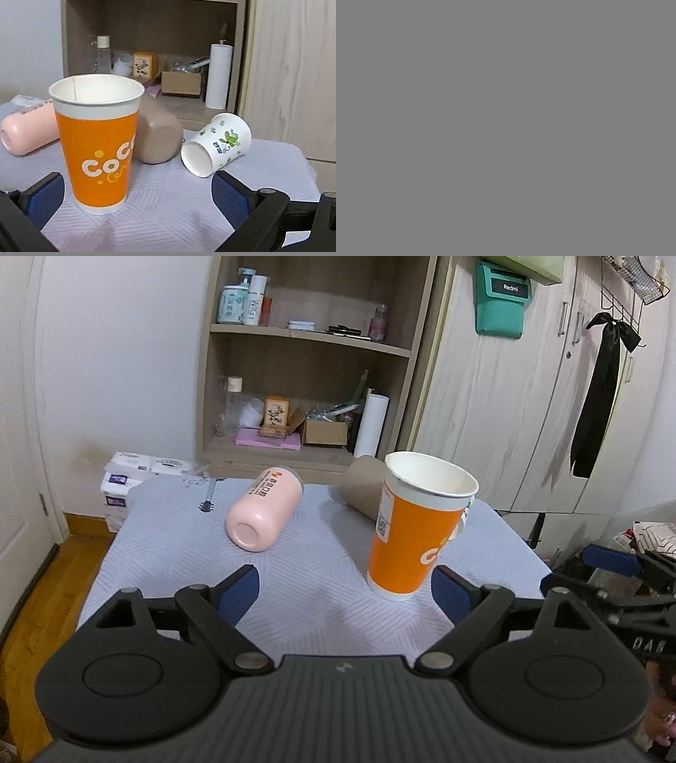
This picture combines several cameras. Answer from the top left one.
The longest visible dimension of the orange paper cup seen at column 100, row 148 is 14.2 cm.
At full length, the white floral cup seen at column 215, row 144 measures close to 10.0 cm.
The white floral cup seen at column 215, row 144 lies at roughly 35.2 cm from the camera.
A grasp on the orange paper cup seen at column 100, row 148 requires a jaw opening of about 7.2 cm.
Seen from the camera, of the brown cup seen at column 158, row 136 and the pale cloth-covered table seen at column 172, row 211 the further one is the brown cup.
